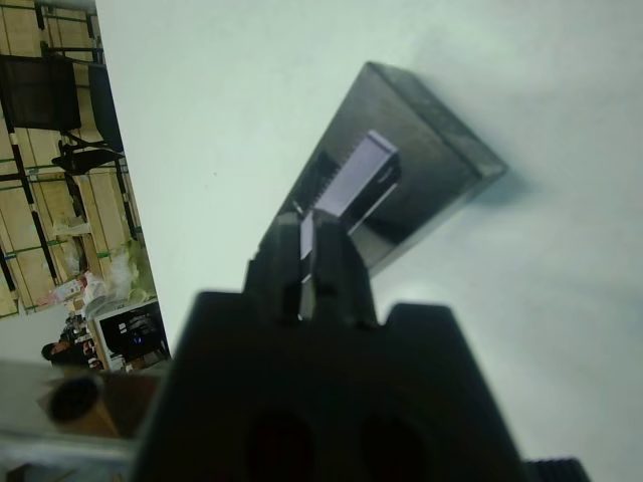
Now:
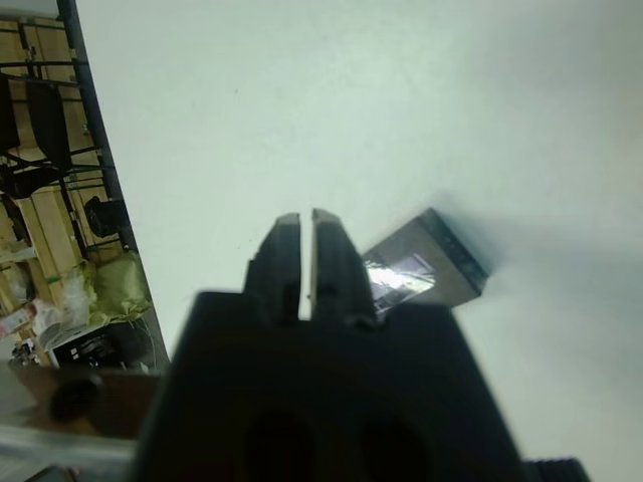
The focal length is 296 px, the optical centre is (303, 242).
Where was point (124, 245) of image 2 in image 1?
hidden
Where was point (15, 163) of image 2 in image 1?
[76, 143]
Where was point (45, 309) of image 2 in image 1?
[94, 282]
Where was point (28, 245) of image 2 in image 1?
[84, 221]
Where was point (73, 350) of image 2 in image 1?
[122, 325]
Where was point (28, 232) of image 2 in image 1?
[85, 209]
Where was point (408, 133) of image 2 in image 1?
out of view
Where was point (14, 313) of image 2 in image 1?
[67, 283]
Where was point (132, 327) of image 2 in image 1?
hidden
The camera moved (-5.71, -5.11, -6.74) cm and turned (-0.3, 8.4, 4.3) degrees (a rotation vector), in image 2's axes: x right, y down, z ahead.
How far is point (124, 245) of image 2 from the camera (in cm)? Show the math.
Match in image 1: hidden, so can't triangulate
Depth ~ 239.6 cm
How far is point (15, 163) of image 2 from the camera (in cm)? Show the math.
Match in image 1: (76, 143)
Lens distortion: too large to triangulate
Depth ~ 173.6 cm
